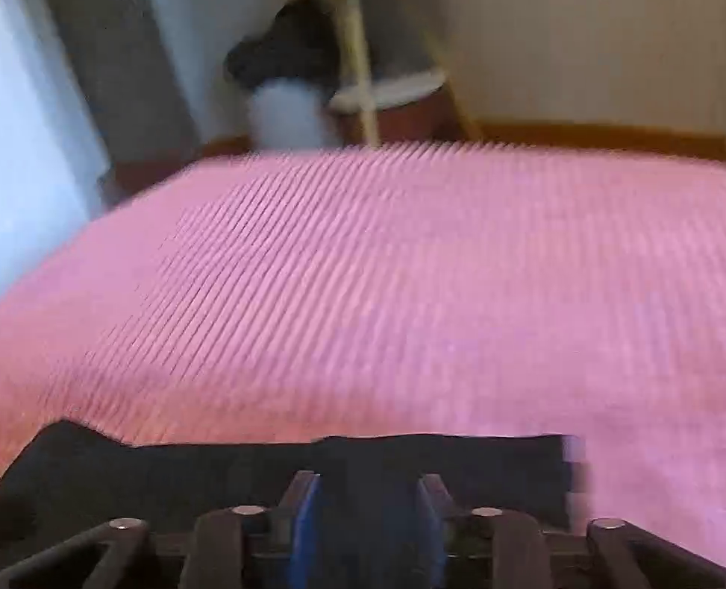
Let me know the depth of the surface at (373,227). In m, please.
0.52

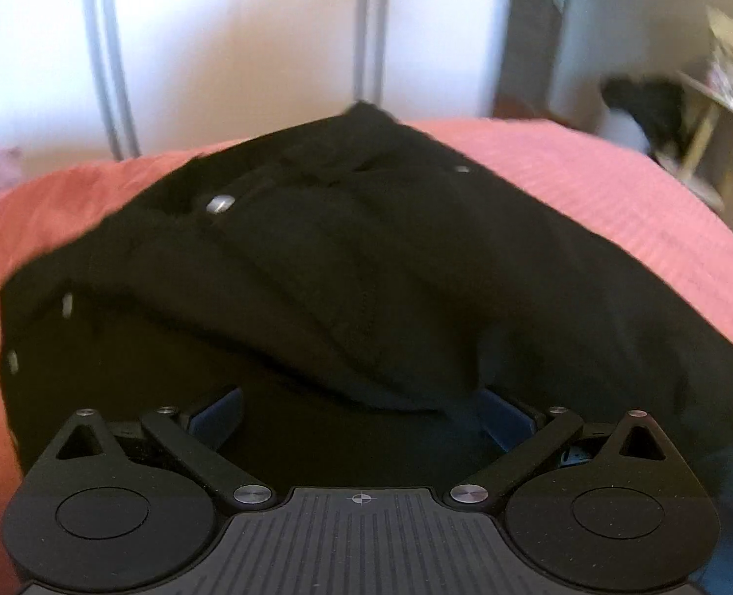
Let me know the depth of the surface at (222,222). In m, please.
0.23

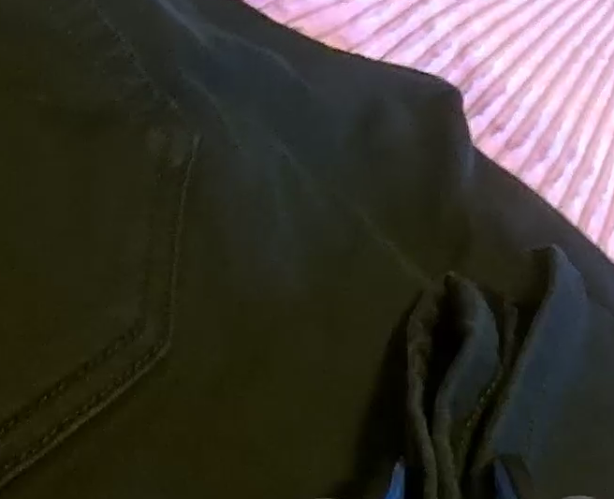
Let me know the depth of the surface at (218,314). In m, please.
0.17

